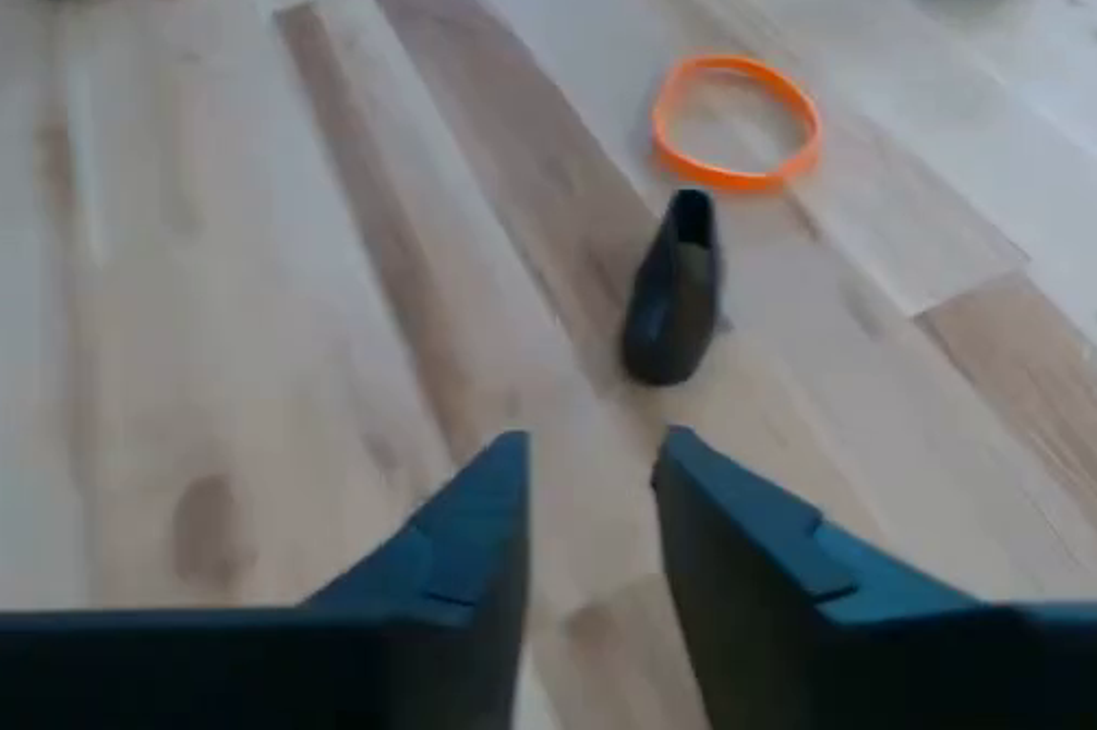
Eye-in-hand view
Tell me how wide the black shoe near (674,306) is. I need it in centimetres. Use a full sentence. The breadth of the black shoe near (674,306) is about 2.4 centimetres.
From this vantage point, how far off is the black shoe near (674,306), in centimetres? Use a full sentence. Along the camera's viewing axis, the black shoe near (674,306) is 18.7 centimetres out.
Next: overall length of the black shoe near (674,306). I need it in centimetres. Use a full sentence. The overall length of the black shoe near (674,306) works out to 5.7 centimetres.
